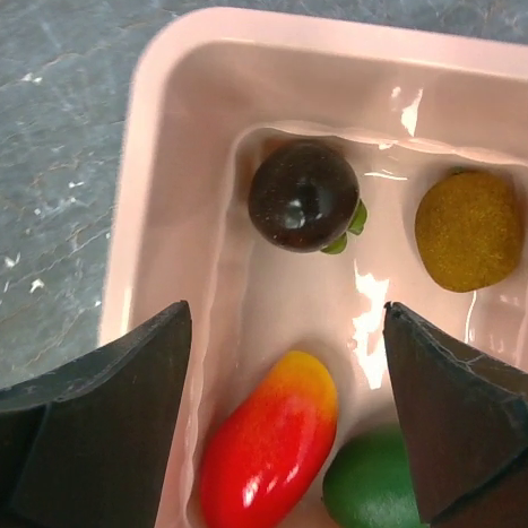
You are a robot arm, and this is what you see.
(1) Distance from the end of the fingers to the red-yellow fruit at (x=269, y=443), please.
Solution: 132 mm.
